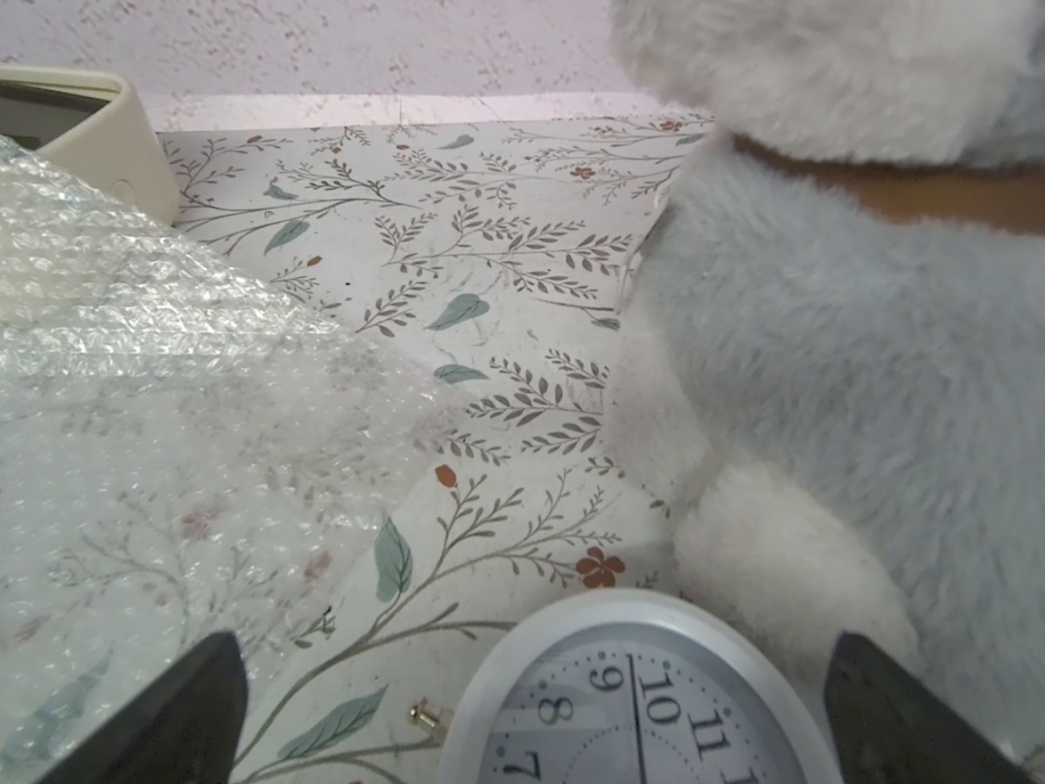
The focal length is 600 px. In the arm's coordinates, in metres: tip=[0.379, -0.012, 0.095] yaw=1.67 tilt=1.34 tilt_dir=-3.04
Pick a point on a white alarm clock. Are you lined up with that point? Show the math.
White alarm clock: pixel (636, 752)
Spot straight below the gripper: (542, 772)
Error right in the picture ≈ 0.020 m
Error up in the picture ≈ 0.004 m
Picture right, in the arm's axes = (cos(yaw), sin(yaw)) = (cos(1.67), sin(1.67)) = (-0.099, 0.995)
Picture up, in the arm's axes = (-sin(yaw), cos(yaw)) = (-0.995, -0.099)
Move = error right × picture right + error up × picture up = 0.020 × (-0.099, 0.995) + 0.004 × (-0.995, -0.099) = (-0.006, 0.020) m
Target = tip + move = (0.379, -0.012) + (-0.006, 0.020) = (0.373, 0.008) m
Distance to move = √((-0.006)² + 0.020²) = 0.021 m
Lined up (within 0.02 m)? 0.021 ≥ 0.02, so no
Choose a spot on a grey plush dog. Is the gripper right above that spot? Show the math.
Grey plush dog: pixel (933, 411)
Spot straight below the gripper: (542, 772)
Error right in the picture ≈ 0.075 m
Error up in the picture ≈ 0.040 m
Picture right, in the arm's axes = (cos(yaw), sin(yaw)) = (cos(1.67), sin(1.67)) = (-0.099, 0.995)
Picture up, in the arm's axes = (-sin(yaw), cos(yaw)) = (-0.995, -0.099)
Move = error right × picture right + error up × picture up = 0.075 × (-0.099, 0.995) + 0.040 × (-0.995, -0.099) = (-0.047, 0.071) m
Target = tip + move = (0.379, -0.012) + (-0.047, 0.071) = (0.332, 0.059) m
Distance to move = √((-0.047)² + 0.071²) = 0.085 m
Lined up (within 0.02 m)? 0.085 ≥ 0.02, so no
